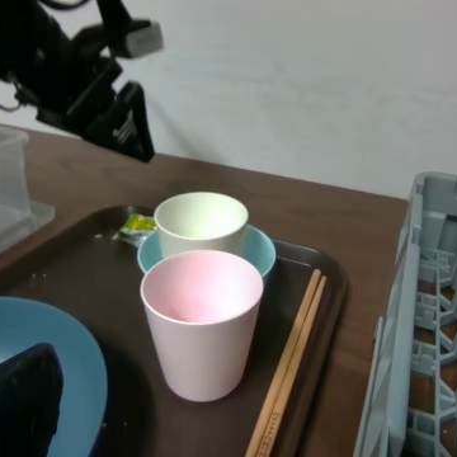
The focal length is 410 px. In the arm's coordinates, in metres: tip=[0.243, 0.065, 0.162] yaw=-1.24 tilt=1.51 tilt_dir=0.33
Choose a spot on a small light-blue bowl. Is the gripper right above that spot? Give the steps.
Small light-blue bowl: pixel (258, 245)
Where the gripper would land: below the picture
Error right in the picture ≈ 0.003 m
Error up in the picture ≈ 0.260 m
Picture right, in the arm's axes = (cos(yaw), sin(yaw)) = (cos(-1.24), sin(-1.24)) = (0.325, -0.946)
Picture up, in the arm's axes = (-sin(yaw), cos(yaw)) = (0.946, 0.325)
Move = error right × picture right + error up × picture up = 0.003 × (0.325, -0.946) + 0.260 × (0.946, 0.325) = (0.247, 0.082) m
Goal = tip + move = (0.243, 0.065) + (0.247, 0.082) = (0.490, 0.147) m
Distance to move = √(0.247² + 0.082²) = 0.260 m
Lined up (within 0.02 m)? 0.260 ≥ 0.02, so no
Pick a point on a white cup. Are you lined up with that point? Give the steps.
White cup: pixel (202, 217)
Where the gripper would land: below the picture
Error right in the picture ≈ -0.047 m
Error up in the picture ≈ 0.252 m
Picture right, in the arm's axes = (cos(yaw), sin(yaw)) = (cos(-1.24), sin(-1.24)) = (0.325, -0.946)
Picture up, in the arm's axes = (-sin(yaw), cos(yaw)) = (0.946, 0.325)
Move = error right × picture right + error up × picture up = -0.047 × (0.325, -0.946) + 0.252 × (0.946, 0.325) = (0.223, 0.126) m
Goal = tip + move = (0.243, 0.065) + (0.223, 0.126) = (0.466, 0.191) m
Distance to move = √(0.223² + 0.126²) = 0.256 m
Lined up (within 0.02 m)? 0.256 ≥ 0.02, so no
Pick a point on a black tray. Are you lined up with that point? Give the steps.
Black tray: pixel (78, 274)
Where the gripper would land: below the picture
Error right in the picture ≈ -0.171 m
Error up in the picture ≈ 0.261 m
Picture right, in the arm's axes = (cos(yaw), sin(yaw)) = (cos(-1.24), sin(-1.24)) = (0.325, -0.946)
Picture up, in the arm's axes = (-sin(yaw), cos(yaw)) = (0.946, 0.325)
Move = error right × picture right + error up × picture up = -0.171 × (0.325, -0.946) + 0.261 × (0.946, 0.325) = (0.191, 0.247) m
Goal = tip + move = (0.243, 0.065) + (0.191, 0.247) = (0.434, 0.312) m
Distance to move = √(0.191² + 0.247²) = 0.312 m
Lined up (within 0.02 m)? 0.312 ≥ 0.02, so no
